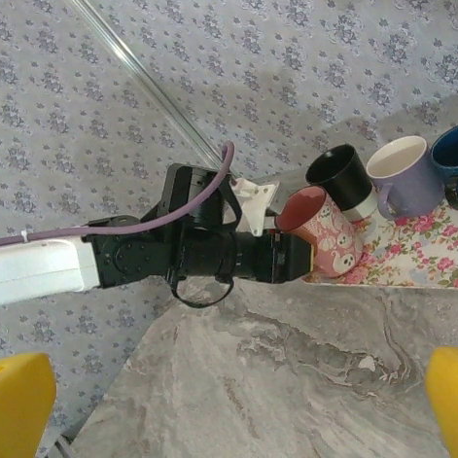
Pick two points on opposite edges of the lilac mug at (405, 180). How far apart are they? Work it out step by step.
Real size ≈ 11.6 cm
Opposite edges: (392, 141), (417, 216)
Size in the image = sqrt((417 - 392)^2 + (216 - 141)^2) = 79 px
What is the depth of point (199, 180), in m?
0.409
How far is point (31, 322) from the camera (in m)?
0.741
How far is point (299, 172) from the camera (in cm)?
88.8
